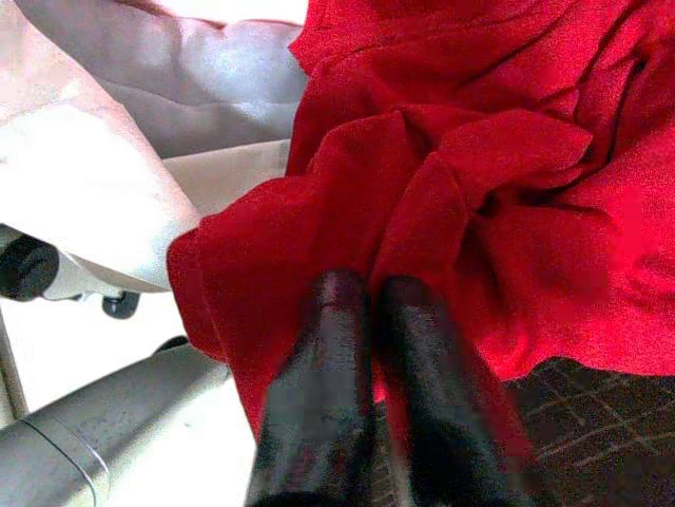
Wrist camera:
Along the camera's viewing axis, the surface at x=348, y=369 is 6.1 centimetres out.
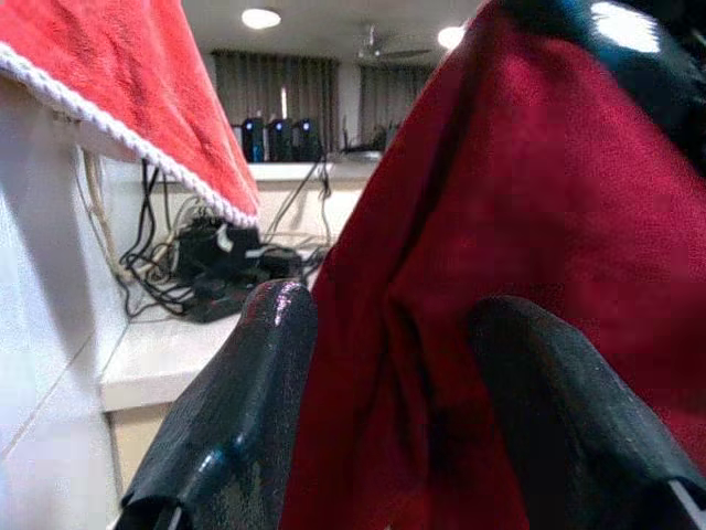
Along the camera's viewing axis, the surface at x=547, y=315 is 8.4 centimetres out.
